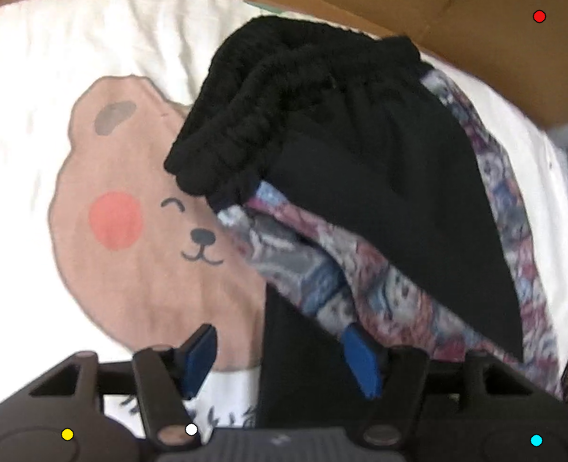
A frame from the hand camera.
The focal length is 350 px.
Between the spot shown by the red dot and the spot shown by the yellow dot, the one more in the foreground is the spot shown by the yellow dot.
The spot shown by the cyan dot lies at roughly 4.5 centimeters from the camera.
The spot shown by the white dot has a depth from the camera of 5.8 centimeters.
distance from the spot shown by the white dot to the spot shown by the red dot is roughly 36.9 centimeters
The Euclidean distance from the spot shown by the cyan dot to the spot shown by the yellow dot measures 9.1 centimeters.
